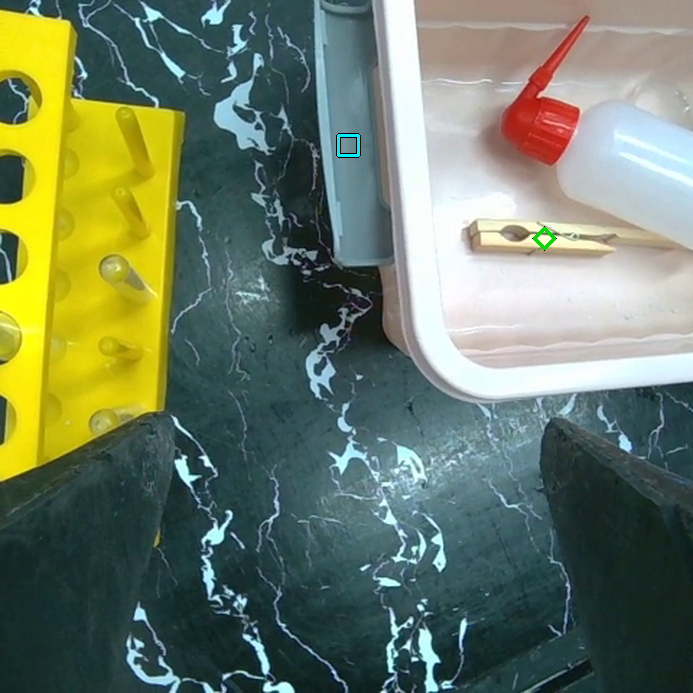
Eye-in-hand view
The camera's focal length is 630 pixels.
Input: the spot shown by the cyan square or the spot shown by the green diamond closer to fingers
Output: spot shown by the cyan square
